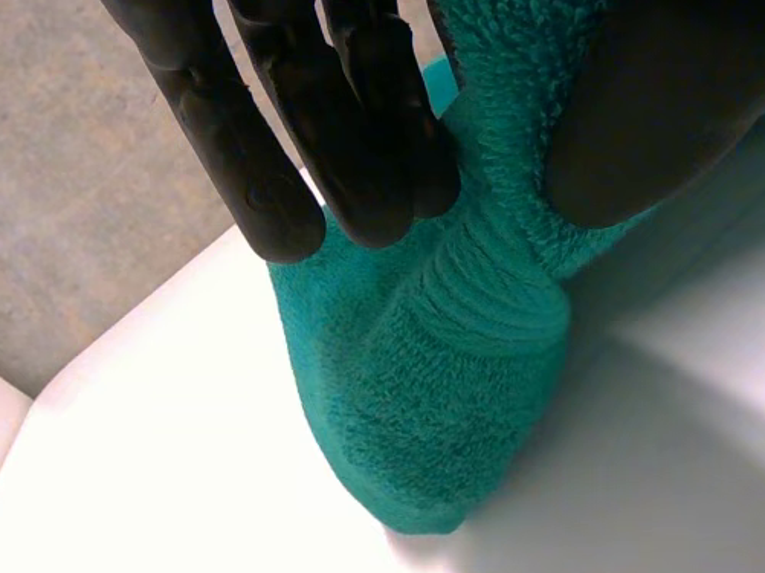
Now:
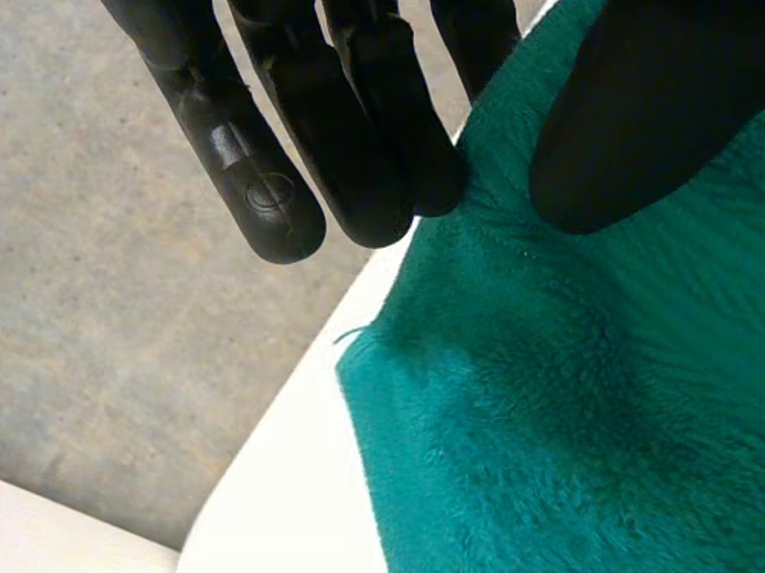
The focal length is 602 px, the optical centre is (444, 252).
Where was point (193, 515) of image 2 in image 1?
[54, 371]
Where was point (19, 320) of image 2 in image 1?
out of view
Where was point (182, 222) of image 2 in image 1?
[112, 113]
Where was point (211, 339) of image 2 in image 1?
[112, 223]
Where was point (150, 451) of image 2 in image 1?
[29, 305]
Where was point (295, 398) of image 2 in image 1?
[174, 291]
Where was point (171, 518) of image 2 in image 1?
[33, 369]
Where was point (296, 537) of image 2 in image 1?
[146, 390]
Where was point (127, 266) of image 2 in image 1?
[51, 137]
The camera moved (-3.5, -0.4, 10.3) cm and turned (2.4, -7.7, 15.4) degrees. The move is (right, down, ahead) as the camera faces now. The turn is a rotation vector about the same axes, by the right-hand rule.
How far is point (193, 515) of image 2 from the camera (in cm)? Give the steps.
Same point in image 1: (54, 371)
Lens distortion: small
Corrected for the turn = (54, 371) rotated by (-2.4, 7.7, -15.4) degrees = (200, 472)
Shift in y = 472 − 515 = -43 px
Pixels from centre = 472 − 252 = 220 px
Depth = (focal length × move down − pixels from centre × move ahead) ÷ shift = (602 × (-0.4) − 220 × 10.3) ÷ (-43) = (-240.8 − 2266) ÷ (-43) = -2506.8 ÷ (-43) = 58.3 cm
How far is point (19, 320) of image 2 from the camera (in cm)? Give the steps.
Same point in image 1: out of view, so can't triangulate
Depth by eye ≈ 51.7 cm
